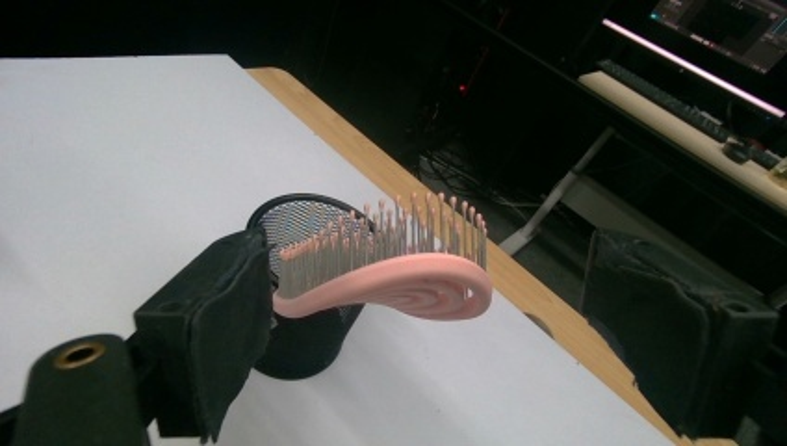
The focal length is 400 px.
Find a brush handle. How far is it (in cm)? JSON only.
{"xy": [433, 285], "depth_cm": 12.9}
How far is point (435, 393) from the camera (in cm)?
31.4
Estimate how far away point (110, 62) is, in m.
0.457
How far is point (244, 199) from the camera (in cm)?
38.7
